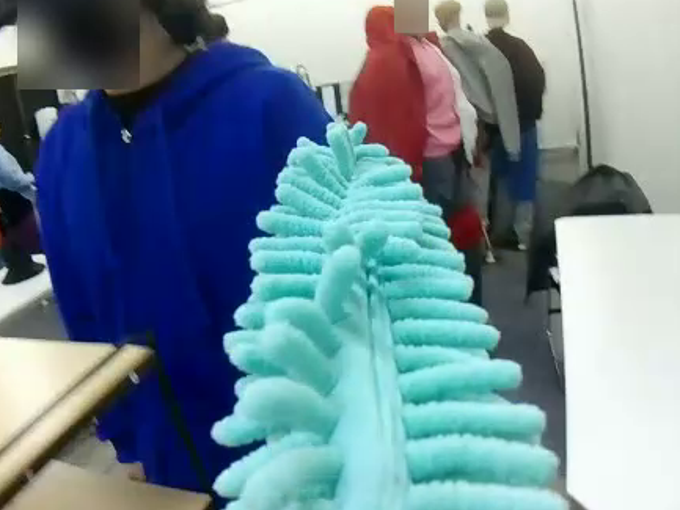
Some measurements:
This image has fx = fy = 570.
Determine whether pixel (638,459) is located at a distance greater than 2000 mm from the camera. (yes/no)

no

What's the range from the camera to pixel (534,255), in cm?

243.9 cm

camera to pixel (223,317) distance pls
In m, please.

0.656 m

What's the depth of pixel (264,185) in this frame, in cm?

63.0 cm

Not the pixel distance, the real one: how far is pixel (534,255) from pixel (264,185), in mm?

2050 mm

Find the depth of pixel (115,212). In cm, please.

67.0 cm

